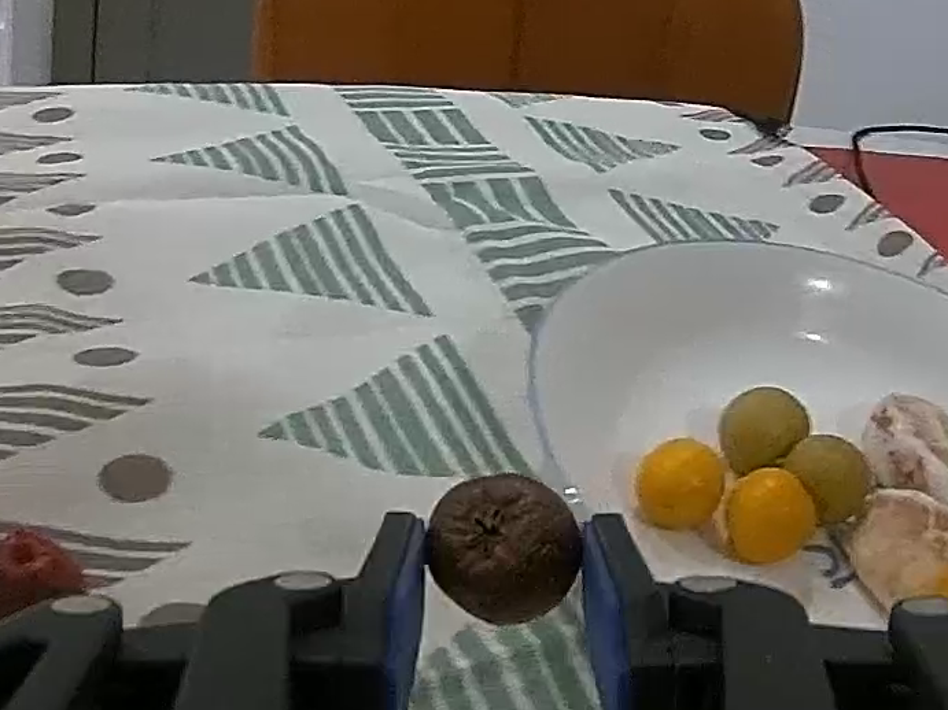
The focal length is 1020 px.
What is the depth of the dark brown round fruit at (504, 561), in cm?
14.8
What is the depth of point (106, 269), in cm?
32.4
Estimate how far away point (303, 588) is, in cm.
10.1
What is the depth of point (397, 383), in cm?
30.6
